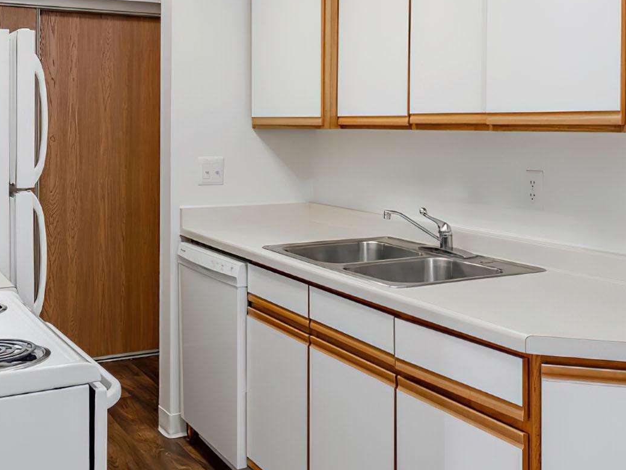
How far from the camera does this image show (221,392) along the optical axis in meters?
3.10

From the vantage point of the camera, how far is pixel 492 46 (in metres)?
2.23

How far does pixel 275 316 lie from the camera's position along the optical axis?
273 cm

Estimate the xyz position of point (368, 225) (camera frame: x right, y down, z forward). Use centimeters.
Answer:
(23, -4, 326)

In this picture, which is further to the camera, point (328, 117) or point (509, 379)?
point (328, 117)

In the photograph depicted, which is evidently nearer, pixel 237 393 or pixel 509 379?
pixel 509 379

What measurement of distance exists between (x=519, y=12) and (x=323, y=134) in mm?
1700

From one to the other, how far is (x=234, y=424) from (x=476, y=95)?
4.92 feet

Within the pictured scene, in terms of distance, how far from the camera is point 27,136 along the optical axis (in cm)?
263

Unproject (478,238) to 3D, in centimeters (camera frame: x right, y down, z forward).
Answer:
(57, 1, 276)

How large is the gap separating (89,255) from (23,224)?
1.82m

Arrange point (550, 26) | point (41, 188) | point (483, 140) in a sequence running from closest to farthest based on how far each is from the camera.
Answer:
point (550, 26)
point (483, 140)
point (41, 188)

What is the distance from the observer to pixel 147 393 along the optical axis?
4117 mm

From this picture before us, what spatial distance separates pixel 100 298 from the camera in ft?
14.8

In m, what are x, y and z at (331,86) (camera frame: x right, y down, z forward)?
(0.07, -0.58, 3.08)

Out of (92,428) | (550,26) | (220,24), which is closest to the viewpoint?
(92,428)

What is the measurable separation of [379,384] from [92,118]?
277 cm

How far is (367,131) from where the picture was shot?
11.2ft

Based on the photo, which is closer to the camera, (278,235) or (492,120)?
(492,120)

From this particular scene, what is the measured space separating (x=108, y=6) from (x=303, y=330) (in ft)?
8.51

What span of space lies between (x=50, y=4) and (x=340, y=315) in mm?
2767

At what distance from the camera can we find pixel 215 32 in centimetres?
353

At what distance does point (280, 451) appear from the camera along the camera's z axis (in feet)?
8.99
